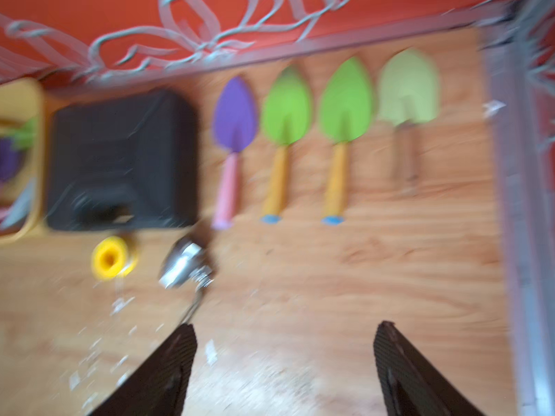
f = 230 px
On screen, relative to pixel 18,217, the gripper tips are lower.
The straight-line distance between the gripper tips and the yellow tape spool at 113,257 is 40 cm.
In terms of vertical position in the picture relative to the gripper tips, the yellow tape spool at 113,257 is further up.
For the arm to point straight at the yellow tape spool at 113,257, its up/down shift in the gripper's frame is 16 cm down.
